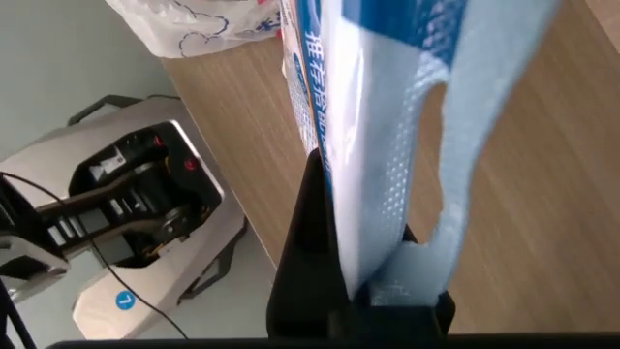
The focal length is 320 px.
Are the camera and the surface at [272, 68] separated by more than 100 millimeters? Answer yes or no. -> Yes
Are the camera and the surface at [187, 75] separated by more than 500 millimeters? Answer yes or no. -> No
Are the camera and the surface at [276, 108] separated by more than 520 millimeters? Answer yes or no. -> No
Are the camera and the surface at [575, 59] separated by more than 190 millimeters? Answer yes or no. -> Yes
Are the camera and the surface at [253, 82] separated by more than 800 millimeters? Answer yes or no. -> No
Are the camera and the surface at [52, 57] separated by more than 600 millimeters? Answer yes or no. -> Yes
